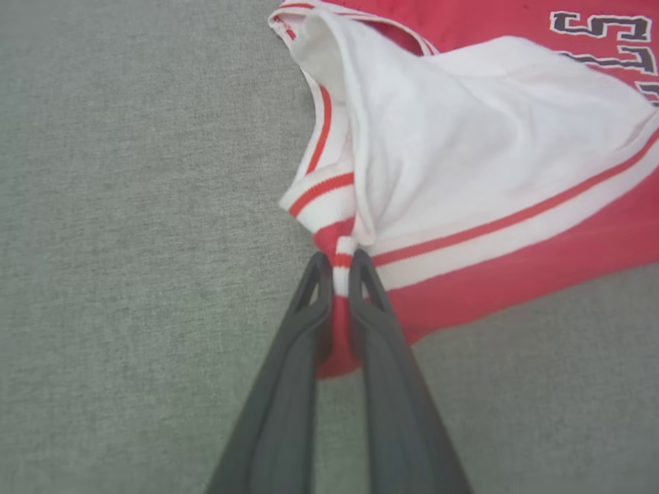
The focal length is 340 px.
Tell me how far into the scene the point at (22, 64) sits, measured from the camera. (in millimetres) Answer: 196 millimetres
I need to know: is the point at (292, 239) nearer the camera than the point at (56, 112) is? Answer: yes
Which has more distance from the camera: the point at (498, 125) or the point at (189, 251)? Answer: the point at (189, 251)
